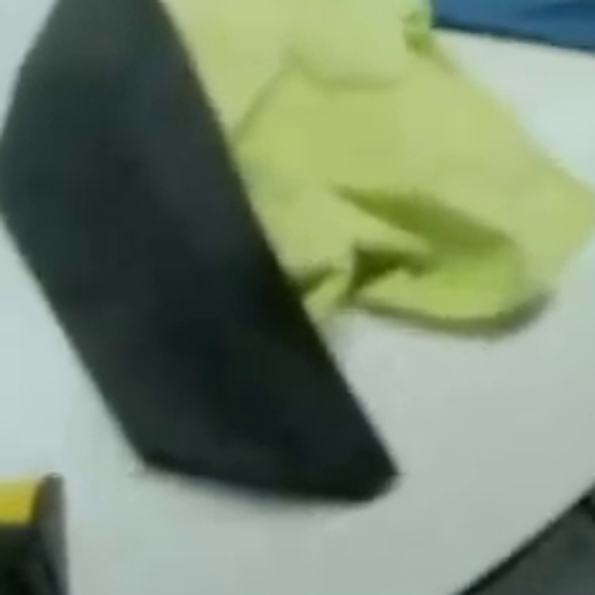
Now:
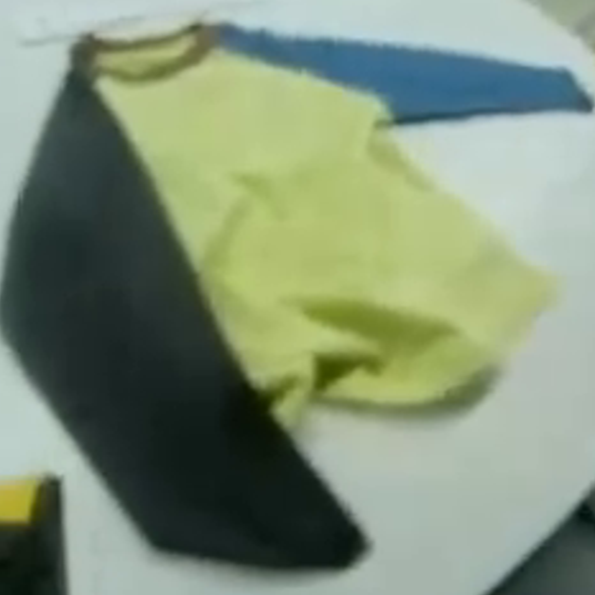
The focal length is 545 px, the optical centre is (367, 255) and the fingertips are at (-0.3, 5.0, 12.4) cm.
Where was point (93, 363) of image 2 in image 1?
[98, 233]
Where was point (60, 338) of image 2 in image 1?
[63, 201]
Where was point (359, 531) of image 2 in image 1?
[389, 457]
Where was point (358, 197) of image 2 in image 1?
[403, 89]
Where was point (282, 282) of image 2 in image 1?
[320, 164]
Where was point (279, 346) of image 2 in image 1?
[316, 230]
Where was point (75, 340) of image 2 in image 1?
[80, 205]
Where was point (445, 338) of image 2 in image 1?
[496, 247]
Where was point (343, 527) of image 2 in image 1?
[371, 450]
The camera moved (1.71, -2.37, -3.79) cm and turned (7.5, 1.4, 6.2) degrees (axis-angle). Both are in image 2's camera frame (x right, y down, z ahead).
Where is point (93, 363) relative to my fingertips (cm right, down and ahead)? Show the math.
In image 1: (98, 233)
Lens distortion: too large to triangulate
Depth by eye ≈ 25.3 cm
Right of the camera ≈ -14.2 cm
Down from the camera ≈ 5.6 cm
Offset = (right, down, depth) - fingertips = (-14.2, 5.6, 25.3) - (-0.3, 5.0, 12.4) = (-13.9, 0.6, 12.9) cm
Between the fingers? no
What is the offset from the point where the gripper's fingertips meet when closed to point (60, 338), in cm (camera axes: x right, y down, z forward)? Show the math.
In image 1: (63, 201)
Lens distortion: too large to triangulate
Depth by eye ≈ 25.8 cm
Right of the camera ≈ -16.6 cm
Down from the camera ≈ 4.5 cm
Offset = (right, down, depth) - fingertips = (-16.6, 4.5, 25.8) - (-0.3, 5.0, 12.4) = (-16.3, -0.5, 13.4) cm
Between the fingers? no
